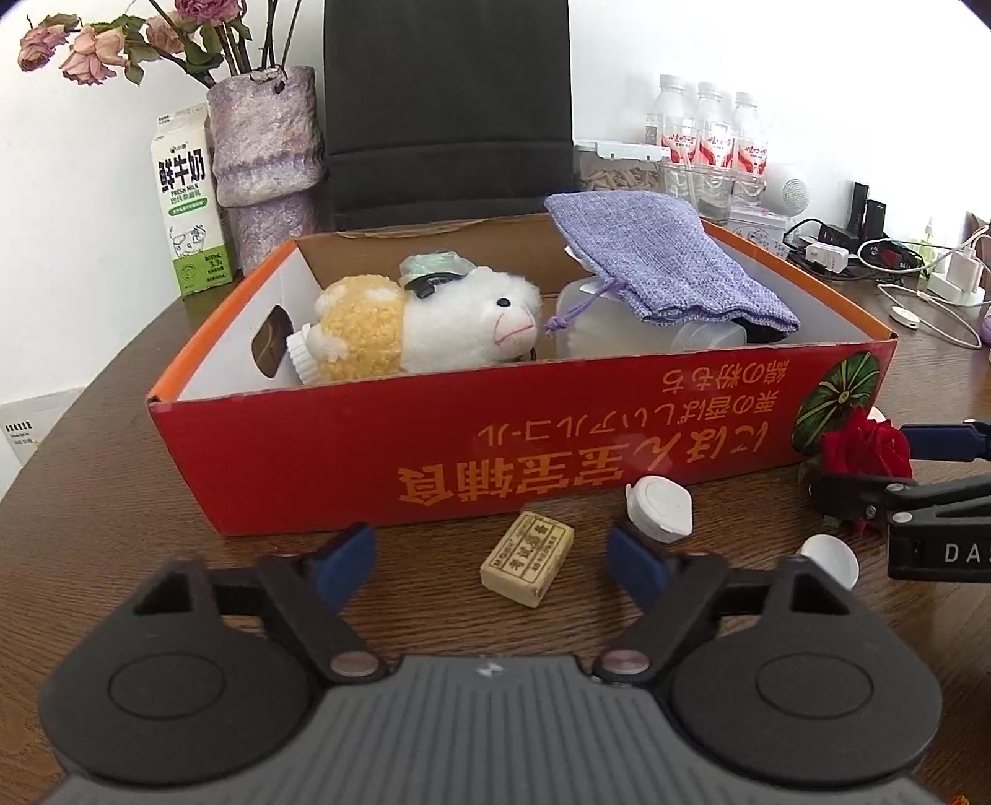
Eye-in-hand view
From the camera's view, does putting your hand on the right side of the white flip cap seen at (659,502) and pushing move the white flip cap seen at (659,502) toward the plush sheep? yes
If the plush sheep were turned to face the white flip cap seen at (659,502), would it be facing to the left or right in the photo? right
Is a right pan the correct fix for the purple pouch being off-centre? yes
The purple pouch would linger in the frame longest under a pan in which direction, left or right? right
If you crop this photo a little at a time from the top edge, which of the plush sheep or the tan wrapped block seen at (527,567) gets cut off first? the plush sheep
